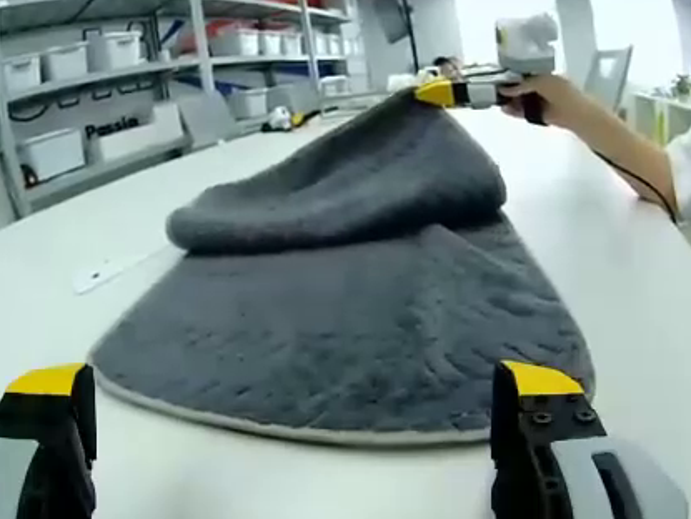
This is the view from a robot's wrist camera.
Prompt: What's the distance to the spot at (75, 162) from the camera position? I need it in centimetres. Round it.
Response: 168 cm.

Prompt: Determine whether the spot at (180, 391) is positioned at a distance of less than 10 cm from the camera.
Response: No.

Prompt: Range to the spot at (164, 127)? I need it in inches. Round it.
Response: 84 in.

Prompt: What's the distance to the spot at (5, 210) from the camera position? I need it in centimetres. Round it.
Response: 149 cm.

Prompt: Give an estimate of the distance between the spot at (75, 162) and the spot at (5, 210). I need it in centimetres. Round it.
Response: 65 cm.

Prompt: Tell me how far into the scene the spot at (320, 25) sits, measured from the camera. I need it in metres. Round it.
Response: 4.29 m.

